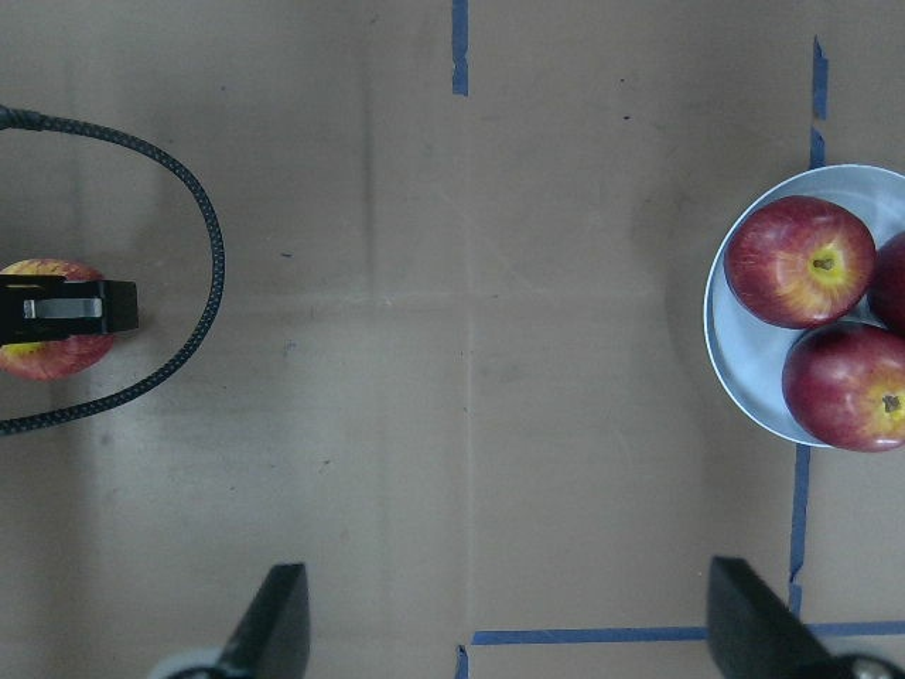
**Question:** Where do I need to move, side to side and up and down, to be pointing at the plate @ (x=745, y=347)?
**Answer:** Slide 178 mm right and 25 mm up.

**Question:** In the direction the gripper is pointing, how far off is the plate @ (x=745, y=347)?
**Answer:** 279 mm more.

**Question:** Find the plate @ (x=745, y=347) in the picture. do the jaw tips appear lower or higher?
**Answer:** The jaw tips are lower in the picture.

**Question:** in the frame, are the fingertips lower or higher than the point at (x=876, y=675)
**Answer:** The fingertips are higher in the frame.

